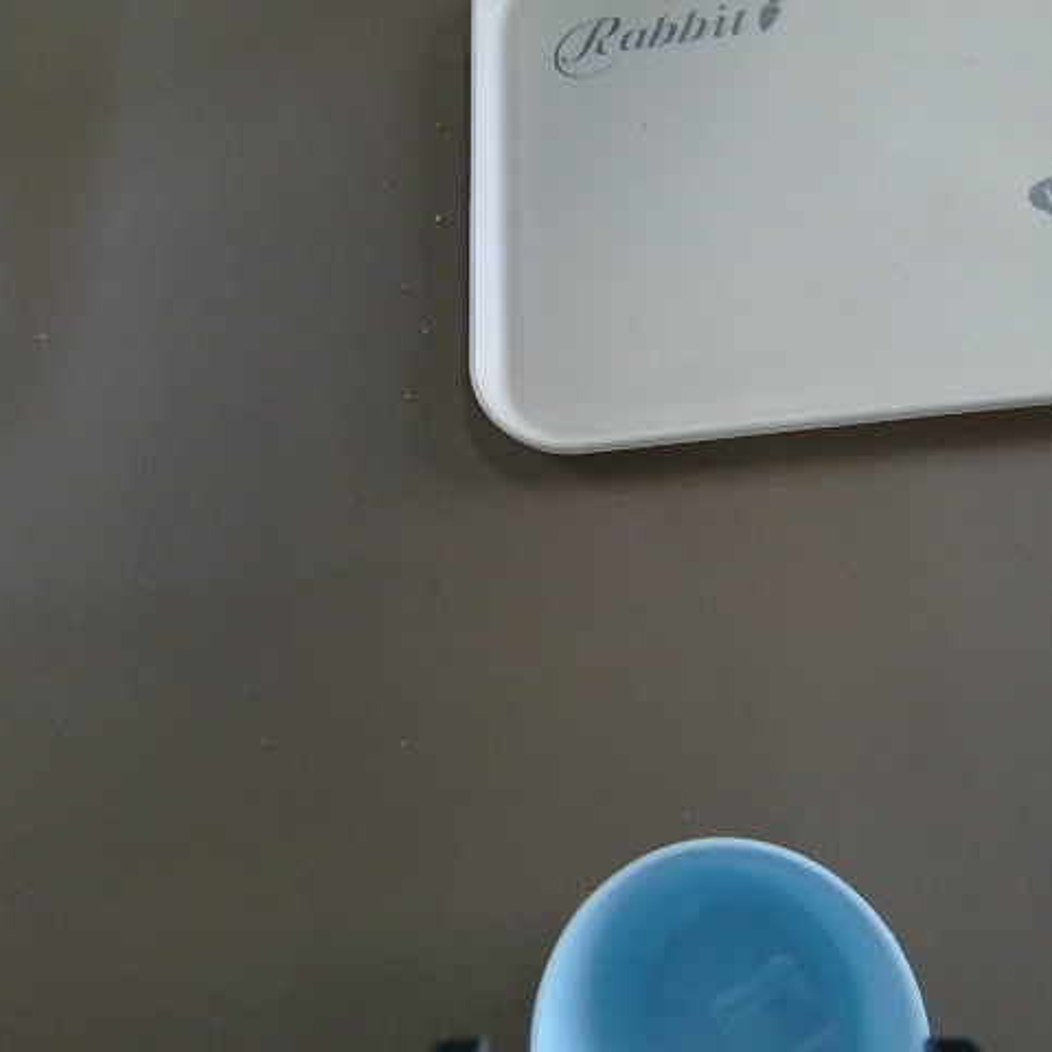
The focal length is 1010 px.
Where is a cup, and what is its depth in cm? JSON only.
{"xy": [722, 943], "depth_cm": 26.5}
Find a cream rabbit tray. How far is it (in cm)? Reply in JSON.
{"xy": [779, 213], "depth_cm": 35.2}
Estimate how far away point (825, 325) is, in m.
0.335
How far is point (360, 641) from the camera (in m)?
0.321
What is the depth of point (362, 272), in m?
0.369
